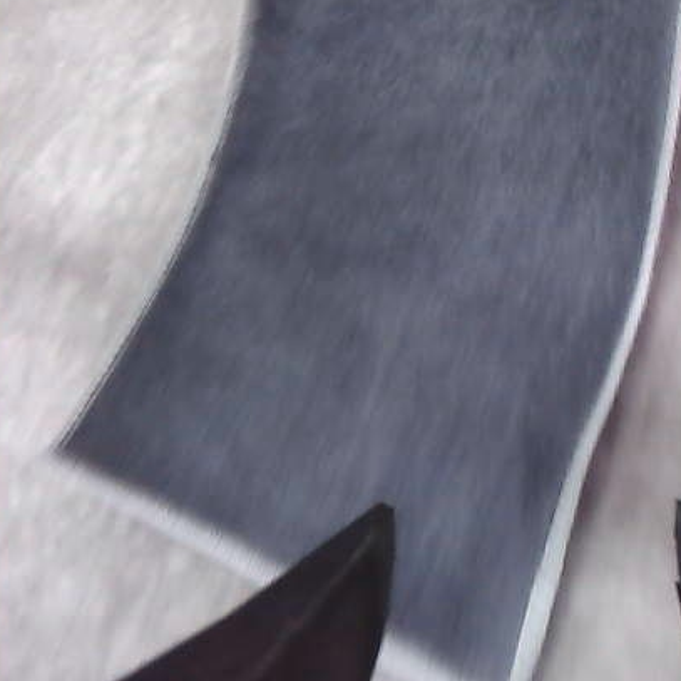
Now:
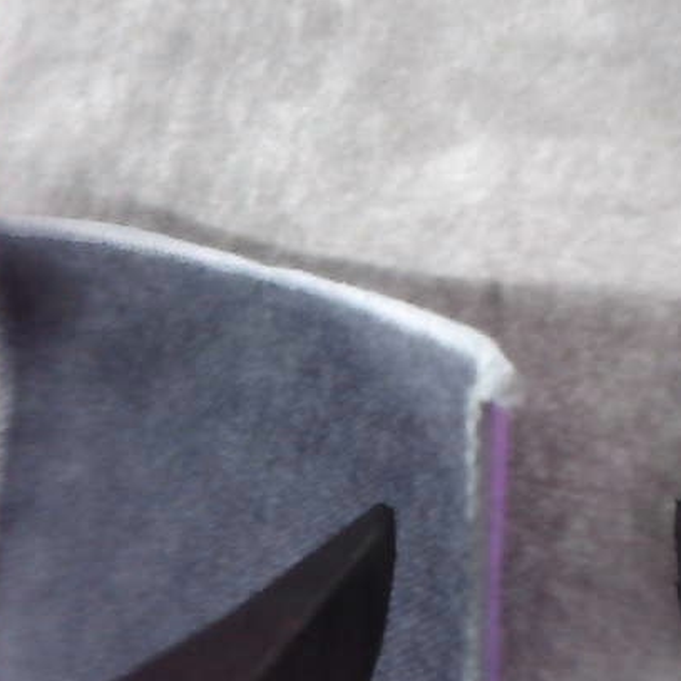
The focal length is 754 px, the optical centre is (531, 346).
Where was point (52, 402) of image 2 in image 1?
[276, 84]
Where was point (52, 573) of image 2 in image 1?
[272, 198]
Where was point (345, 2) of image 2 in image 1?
out of view
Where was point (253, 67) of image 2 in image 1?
out of view
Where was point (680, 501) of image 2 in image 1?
on the gripper
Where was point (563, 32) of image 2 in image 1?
out of view
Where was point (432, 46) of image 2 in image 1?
out of view
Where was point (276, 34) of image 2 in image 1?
out of view
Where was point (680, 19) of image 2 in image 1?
out of view
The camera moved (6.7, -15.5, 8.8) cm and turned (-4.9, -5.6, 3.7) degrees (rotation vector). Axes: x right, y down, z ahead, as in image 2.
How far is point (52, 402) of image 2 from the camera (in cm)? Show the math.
Same point in image 1: (276, 84)
Lens distortion: small
Corrected for the turn = (276, 84) rotated by (4.9, 5.6, -3.7) degrees = (331, 33)
Parallax in y = 33 - 402 = -369 px
Pixels from centre = 33 - 346 = -313 px
Depth = (focal length * move down - pixels from centre * move ahead) / parallax = (754 * (-15.5) - (-313) * 8.8) / (-369) = (-11687 - (-2754.4)) / (-369) = -8932.6 / (-369) = 24.2 cm
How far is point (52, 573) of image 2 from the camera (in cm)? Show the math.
Same point in image 1: (272, 198)
Lens distortion: small
Corrected for the turn = (272, 198) rotated by (4.9, 5.6, -3.7) degrees = (337, 150)
Parallax in y = 150 - 573 = -423 px
Pixels from centre = 150 - 346 = -196 px
Depth = (focal length * move down - pixels from centre * move ahead) / parallax = (754 * (-15.5) - (-196) * 8.8) / (-423) = (-11687 - (-1724.8)) / (-423) = -9962.2 / (-423) = 23.6 cm
